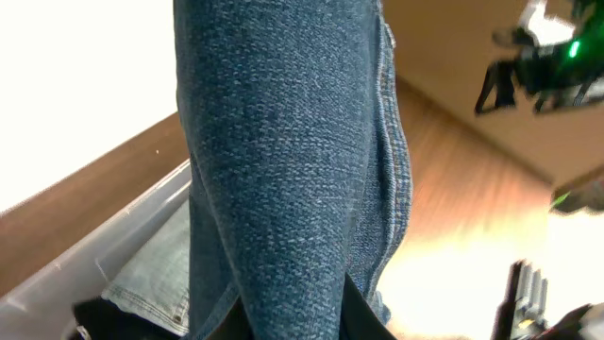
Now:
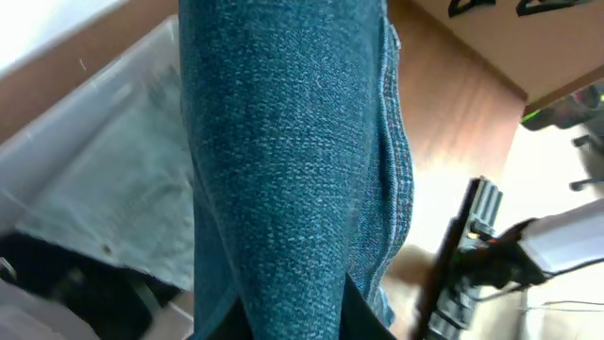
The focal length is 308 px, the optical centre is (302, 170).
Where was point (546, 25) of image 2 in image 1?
[559, 119]
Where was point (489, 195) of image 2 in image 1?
[533, 281]
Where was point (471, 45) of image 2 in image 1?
[490, 135]
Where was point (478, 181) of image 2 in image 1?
[520, 267]
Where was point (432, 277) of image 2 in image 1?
out of view
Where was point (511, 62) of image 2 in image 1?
[532, 150]
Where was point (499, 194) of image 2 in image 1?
[544, 280]
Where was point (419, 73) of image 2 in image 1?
[446, 159]
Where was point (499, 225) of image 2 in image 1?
[551, 312]
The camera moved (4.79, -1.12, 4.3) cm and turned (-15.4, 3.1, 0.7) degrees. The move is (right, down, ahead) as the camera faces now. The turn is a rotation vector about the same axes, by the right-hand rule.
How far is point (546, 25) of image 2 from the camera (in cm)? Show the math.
Same point in image 1: (559, 119)
Lens distortion: small
With the camera's turn undone = (559, 119) rotated by (15.4, -3.1, -0.7) degrees = (551, 29)
Disparity in x = 551 - 546 = 5 px, too small to triangulate
Depth ≈ 68.7 cm
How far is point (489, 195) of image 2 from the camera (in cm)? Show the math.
Same point in image 1: (533, 281)
Lens distortion: small
With the camera's turn undone = (533, 281) rotated by (15.4, -3.1, -0.7) degrees = (497, 189)
Disparity in x = 497 - 489 = 8 px, too small to triangulate
Depth ≈ 63.2 cm
